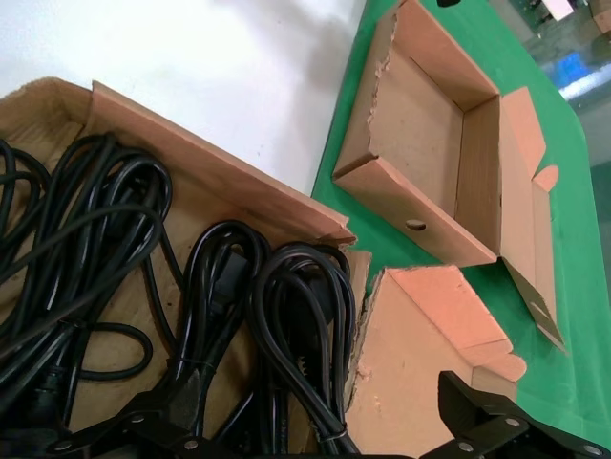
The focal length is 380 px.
Q1. Could you work out the distance between the surface at [332, 281] and the surface at [38, 51]?
A. 51 cm
B. 23 cm
A1. B.

Q2. Could you work out the distance between the surface at [198, 442] and the surface at [50, 32]?
A. 27 cm
B. 18 cm
A2. A.

Q3. Could you work out the distance between the surface at [131, 327] and the surface at [262, 144]?
A. 9 cm
B. 18 cm
A3. B.

Q4. What distance is the surface at [131, 327] from the camera at?
A. 39 cm
B. 6 cm
C. 21 cm
D. 11 cm
A4. C.

Q5. Please tell me whether the surface at [332, 281] or the surface at [359, 165] is farther from the camera.
A. the surface at [332, 281]
B. the surface at [359, 165]
A5. B.

Q6. Can you tell me which is farther away, the surface at [50, 32] or the surface at [198, 442]?
A. the surface at [198, 442]
B. the surface at [50, 32]
A6. B.

